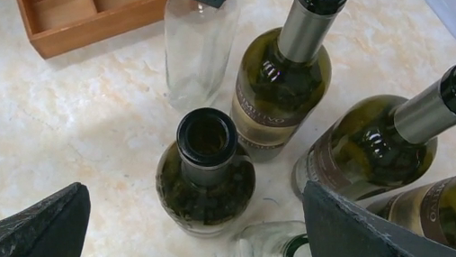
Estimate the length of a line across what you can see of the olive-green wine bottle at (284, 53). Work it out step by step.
Actual size ≈ 6.6 cm
Opposite edges: (260, 35), (328, 86)
Apparent size = √((328 − 260)² + (86 − 35)²) = 85 px
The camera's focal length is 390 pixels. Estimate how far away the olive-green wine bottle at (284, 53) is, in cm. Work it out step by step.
Depth = focal length × actual size / apparent size = 390 × 6.6 / 85 = 30.3 cm
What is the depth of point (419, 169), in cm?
28.1
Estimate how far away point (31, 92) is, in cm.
50.4
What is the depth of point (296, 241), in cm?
20.4
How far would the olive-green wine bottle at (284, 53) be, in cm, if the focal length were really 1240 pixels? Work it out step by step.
Depth = focal length × actual size / apparent size = 1240 × 6.6 / 85 = 96.3 cm
